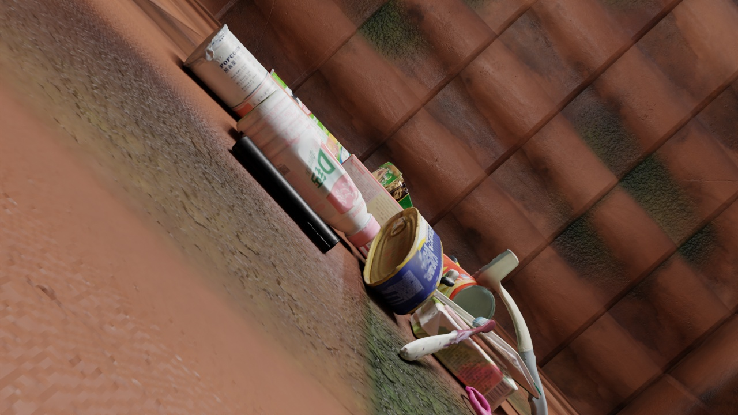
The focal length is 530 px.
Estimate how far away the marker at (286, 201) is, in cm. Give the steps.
Opposite edges: (236, 141), (333, 248)
Actual size across the line of sight ~ 13.4 cm
Apparent size = sqrt((333 - 236)**2 + (248 - 141)**2) = 144 px
Depth = focal length * actual size / apparent size = 530 * 13.4 / 144 = 49.3 cm
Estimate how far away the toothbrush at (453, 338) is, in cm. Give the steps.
Opposite edges: (400, 357), (493, 320)
Actual size across the line of sight ~ 9.4 cm
Apparent size = sqrt((493 - 400)**2 + (357 - 320)**2) = 100 px
Depth = focal length * actual size / apparent size = 530 * 9.4 / 100 = 49.8 cm
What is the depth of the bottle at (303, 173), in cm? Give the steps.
Opposite edges: (256, 106), (376, 234)
Actual size across the line of sight ~ 19.9 cm
Apparent size = sqrt((376 - 256)**2 + (234 - 106)**2) = 175 px
Depth = focal length * actual size / apparent size = 530 * 19.9 / 175 = 60.3 cm
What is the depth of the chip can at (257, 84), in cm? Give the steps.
Opposite edges: (211, 34), (342, 162)
Actual size across the line of sight ~ 23.7 cm
Apparent size = sqrt((342 - 211)**2 + (162 - 34)**2) = 183 px
Depth = focal length * actual size / apparent size = 530 * 23.7 / 183 = 68.6 cm
